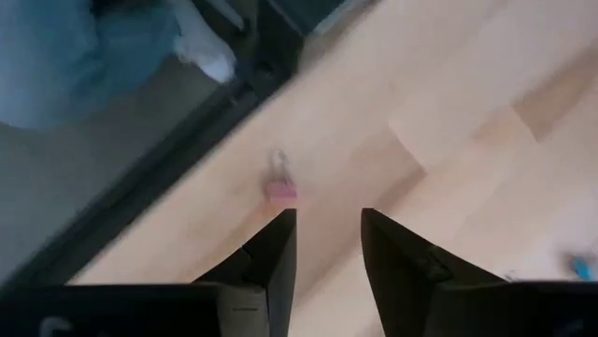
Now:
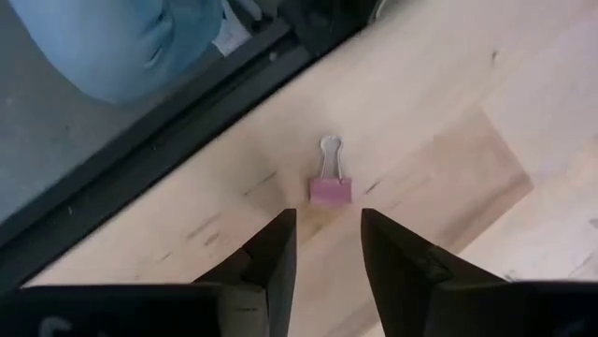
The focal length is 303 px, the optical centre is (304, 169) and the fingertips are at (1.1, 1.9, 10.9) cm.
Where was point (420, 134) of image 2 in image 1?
[345, 146]
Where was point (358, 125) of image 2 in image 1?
[298, 144]
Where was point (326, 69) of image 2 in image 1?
[272, 106]
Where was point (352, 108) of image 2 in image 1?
[293, 132]
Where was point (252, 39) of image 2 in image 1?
[217, 91]
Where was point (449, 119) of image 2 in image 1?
[365, 134]
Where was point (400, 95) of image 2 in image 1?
[328, 119]
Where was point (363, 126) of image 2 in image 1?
[302, 145]
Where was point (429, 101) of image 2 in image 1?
[350, 122]
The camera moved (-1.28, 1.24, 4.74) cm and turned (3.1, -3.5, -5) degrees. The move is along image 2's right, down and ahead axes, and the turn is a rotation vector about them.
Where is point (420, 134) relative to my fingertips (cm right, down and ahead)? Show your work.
Match in image 1: (345, 146)
Lens distortion: small
Corrected for the turn = (345, 146) rotated by (-3.1, 3.5, 5) degrees = (365, 167)
Shift in x = 365 − 420 = -55 px
Pixels from centre = 365 − 304 = 61 px
Depth = (focal length × move right − pixels from centre × move ahead) ÷ shift = (303 × (-1.28) − 61 × 4.74) ÷ (-55) = (-387.84 − 289.14) ÷ (-55) = -676.98 ÷ (-55) = 12.3 cm
Right of the camera = (x − centre x) × depth ÷ focal length = (420 − 304) × 12.3 ÷ 303 = 4.7 cm
Down from the camera = (y − centre y) × depth ÷ focal length = (134 − 169) × 12.3 ÷ 303 = -1.4 cm
From the fingertips = (right, down, depth) − fingertips = (4.7, -1.4, 12.3) − (1.1, 1.9, 10.9) = (3.6, -3.3, 1.4) cm
Between the fingers? no
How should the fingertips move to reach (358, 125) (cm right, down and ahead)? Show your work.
Match in image 1: (298, 144)
Lens distortion: small
Corrected for the turn = (298, 144) rotated by (-3.1, 3.5, 5) degrees = (318, 161)
Shift in x = 318 − 358 = -40 px
Pixels from centre = 318 − 304 = 14 px
Depth = (focal length × move right − pixels from centre × move ahead) ÷ shift = (303 × (-1.28) − 14 × 4.74) ÷ (-40) = (-387.84 − 66.36) ÷ (-40) = -454.2 ÷ (-40) = 11.4 cm
Right of the camera = (x − centre x) × depth ÷ focal length = (358 − 304) × 11.4 ÷ 303 = 2.0 cm
Down from the camera = (y − centre y) × depth ÷ focal length = (125 − 169) × 11.4 ÷ 303 = -1.7 cm
From the fingertips = (right, down, depth) − fingertips = (2.0, -1.7, 11.4) − (1.1, 1.9, 10.9) = (0.9, -3.6, 0.5) cm
Between the fingers? no
